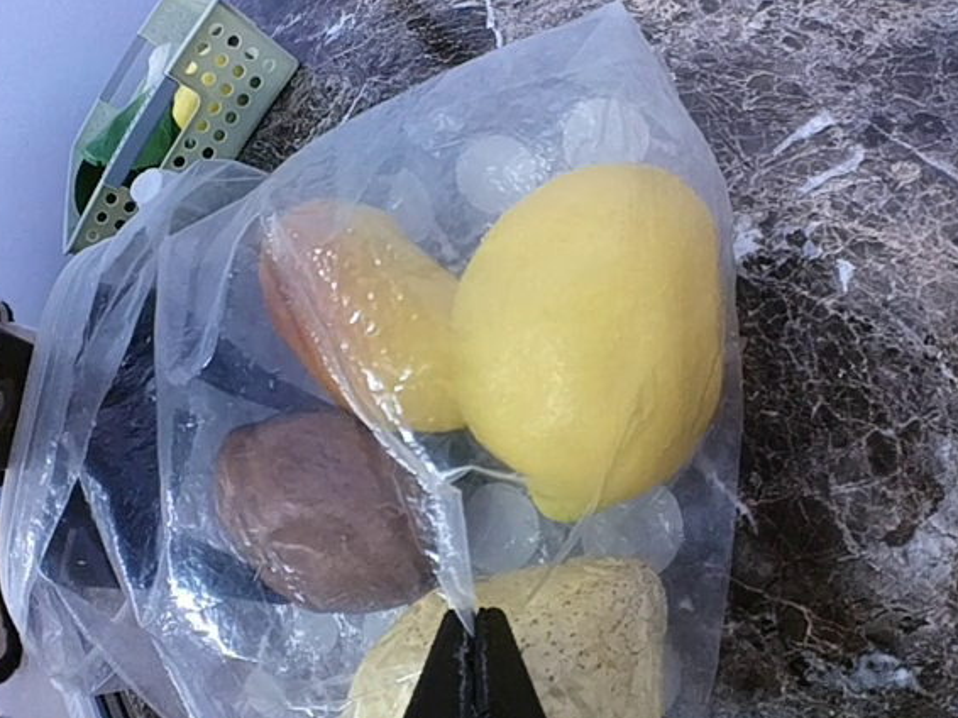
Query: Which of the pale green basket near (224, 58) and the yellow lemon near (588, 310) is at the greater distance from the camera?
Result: The pale green basket
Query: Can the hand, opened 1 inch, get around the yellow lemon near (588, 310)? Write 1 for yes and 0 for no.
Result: 0
